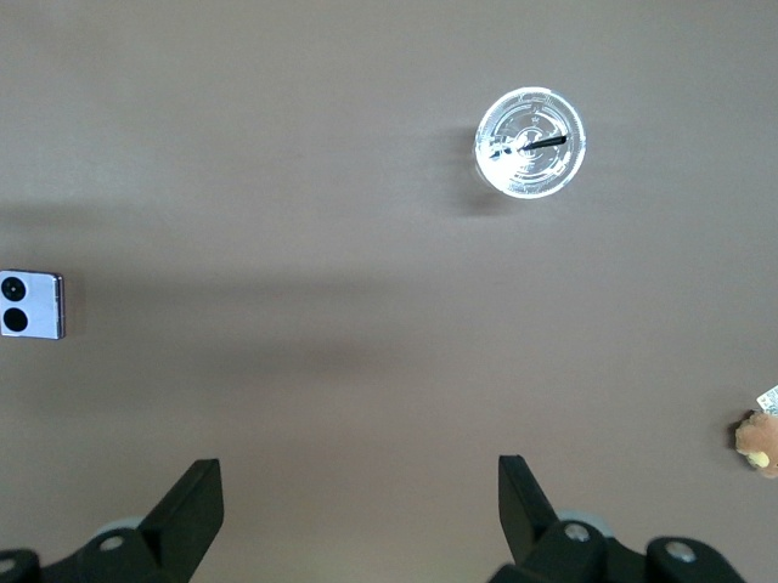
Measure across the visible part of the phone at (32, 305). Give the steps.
Real span ≈ 8.5 cm
Edge pixels: (32, 271), (32, 337)
Span in pixels = 337 − 271 = 66 px
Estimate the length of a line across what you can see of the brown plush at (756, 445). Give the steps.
Real span ≈ 6.9 cm
Edge pixels: (756, 412), (756, 468)
Span in pixels = 468 − 412 = 56 px
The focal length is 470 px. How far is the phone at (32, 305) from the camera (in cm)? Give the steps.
Distance = focal length × real span / span in pixels = 470 × 8.5 / 66 = 60.5 cm
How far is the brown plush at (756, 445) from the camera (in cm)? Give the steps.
Distance = focal length × real span / span in pixels = 470 × 6.9 / 56 = 57.9 cm
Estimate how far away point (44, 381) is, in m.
0.623
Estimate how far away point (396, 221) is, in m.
0.571
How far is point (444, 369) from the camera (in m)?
0.597
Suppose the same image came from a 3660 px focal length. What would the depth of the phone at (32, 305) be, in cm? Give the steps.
Distance = focal length × real span / span in pixels = 3660 × 8.5 / 66 = 471.4 cm
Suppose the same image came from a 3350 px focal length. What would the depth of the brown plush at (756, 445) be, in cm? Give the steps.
Distance = focal length × real span / span in pixels = 3350 × 6.9 / 56 = 412.8 cm
